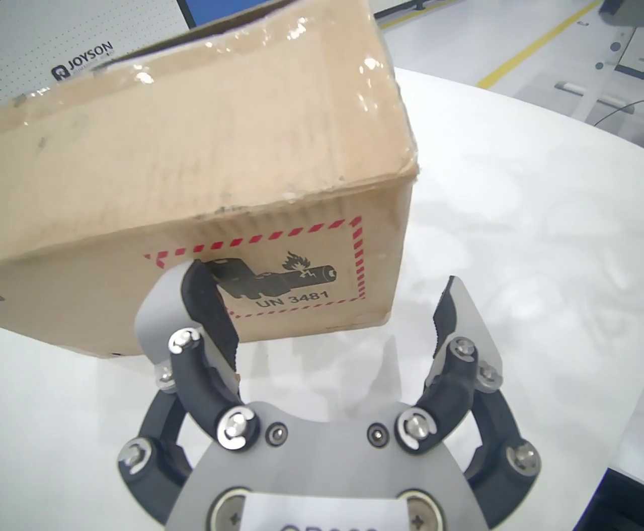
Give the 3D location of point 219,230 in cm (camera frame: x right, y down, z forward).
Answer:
(-4.3, -1.4, 9.5)

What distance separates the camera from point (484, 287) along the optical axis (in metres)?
0.219

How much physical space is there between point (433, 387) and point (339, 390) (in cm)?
13.8

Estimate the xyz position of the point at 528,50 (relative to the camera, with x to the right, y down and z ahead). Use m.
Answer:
(1.716, -1.861, 1.825)

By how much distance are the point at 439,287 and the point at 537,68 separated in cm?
254.8

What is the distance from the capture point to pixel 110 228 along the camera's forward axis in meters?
0.093

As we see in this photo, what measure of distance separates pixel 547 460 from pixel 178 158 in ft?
0.934

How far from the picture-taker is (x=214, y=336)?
92 millimetres

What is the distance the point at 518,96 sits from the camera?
144.4 cm

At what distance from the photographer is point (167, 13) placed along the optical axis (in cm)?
148.0

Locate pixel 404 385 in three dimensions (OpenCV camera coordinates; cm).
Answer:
(6.1, 9.5, 18.8)

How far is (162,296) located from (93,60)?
236.7 centimetres

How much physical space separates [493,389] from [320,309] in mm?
113

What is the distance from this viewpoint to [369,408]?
0.604 ft

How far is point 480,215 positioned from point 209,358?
11.25 inches

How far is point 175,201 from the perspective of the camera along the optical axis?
93mm

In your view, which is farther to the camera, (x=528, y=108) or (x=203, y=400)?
(x=528, y=108)

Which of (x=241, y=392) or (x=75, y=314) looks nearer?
(x=75, y=314)

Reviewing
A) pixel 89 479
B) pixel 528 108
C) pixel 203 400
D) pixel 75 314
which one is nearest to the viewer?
pixel 203 400

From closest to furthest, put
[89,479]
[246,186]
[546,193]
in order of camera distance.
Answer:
[246,186], [89,479], [546,193]

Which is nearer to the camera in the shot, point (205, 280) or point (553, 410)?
point (205, 280)

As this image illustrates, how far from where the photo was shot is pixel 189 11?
155.3 cm

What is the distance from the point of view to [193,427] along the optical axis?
0.650ft
